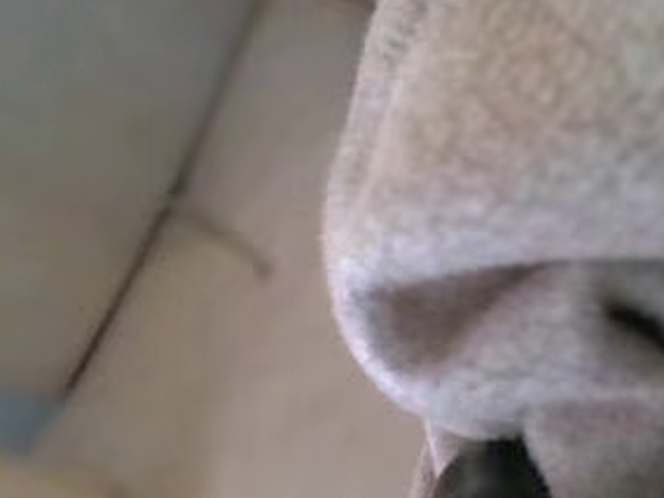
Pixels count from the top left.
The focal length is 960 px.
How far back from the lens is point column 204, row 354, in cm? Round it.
Point column 204, row 354 lies at roughly 95 cm from the camera.
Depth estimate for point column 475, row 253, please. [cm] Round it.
The estimated depth of point column 475, row 253 from the camera is 6 cm.
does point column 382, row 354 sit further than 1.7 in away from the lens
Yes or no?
Yes
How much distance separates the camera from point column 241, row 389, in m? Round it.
The range from the camera to point column 241, row 389 is 0.89 m.
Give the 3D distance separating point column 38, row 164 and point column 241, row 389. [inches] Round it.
Point column 241, row 389 lies at a distance from point column 38, row 164 of about 14 in.
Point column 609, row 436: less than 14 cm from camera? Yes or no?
Yes
